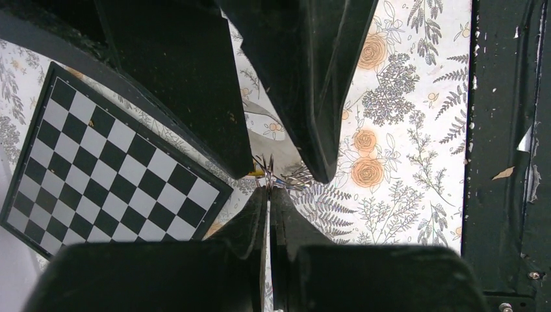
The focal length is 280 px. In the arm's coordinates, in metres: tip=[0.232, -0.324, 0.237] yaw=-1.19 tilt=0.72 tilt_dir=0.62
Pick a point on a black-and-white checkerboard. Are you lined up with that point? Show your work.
Black-and-white checkerboard: pixel (108, 186)
Where the gripper would land if lowered straight down: (309, 144)
Offset right in the image ~ -0.301 m
Offset up in the image ~ -0.070 m
Image right, in the arm's axes = (cos(yaw), sin(yaw)) = (cos(-1.19), sin(-1.19)) = (0.372, -0.928)
Image up, in the arm's axes = (-sin(yaw), cos(yaw)) = (0.928, 0.372)
Move = offset right * image right + offset up * image up = -0.301 * (0.372, -0.928) + (-0.070) * (0.928, 0.372) = (-0.177, 0.253) m
Goal = tip + move = (0.232, -0.324) + (-0.177, 0.253) = (0.055, -0.071) m
Distance to move = sqrt((-0.177)**2 + 0.253**2) = 0.309 m
Lined up (within 0.02 m)? 0.309 >= 0.02, so no
